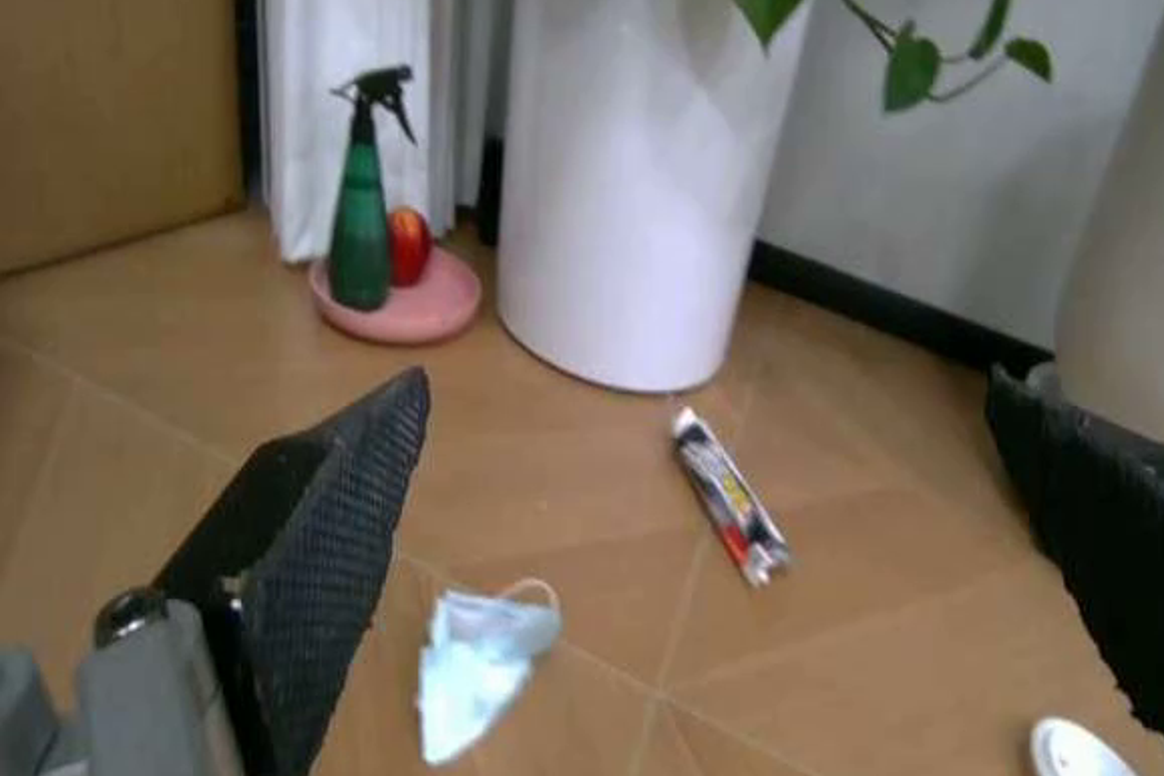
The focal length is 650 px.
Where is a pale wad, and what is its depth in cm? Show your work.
Pixel: (483, 654)
Endpoints: (419, 672), (531, 672)
Size in pixels = 531 - 419 = 112 px
Actual size ~ 8.0 cm
Depth = focal length * actual size / size in pixels = 650 * 8.0 / 112 = 46.4 cm
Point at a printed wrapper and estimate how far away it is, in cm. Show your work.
Pixel: (728, 499)
Endpoints: (673, 419), (774, 574)
Size in pixels = sqrt((774 - 673)**2 + (574 - 419)**2) = 185 px
Actual size ~ 19.4 cm
Depth = focal length * actual size / size in pixels = 650 * 19.4 / 185 = 68.2 cm
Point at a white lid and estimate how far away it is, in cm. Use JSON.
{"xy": [1088, 770], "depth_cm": 53.1}
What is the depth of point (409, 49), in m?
0.855
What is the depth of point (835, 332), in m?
1.143
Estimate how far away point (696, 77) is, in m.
0.703
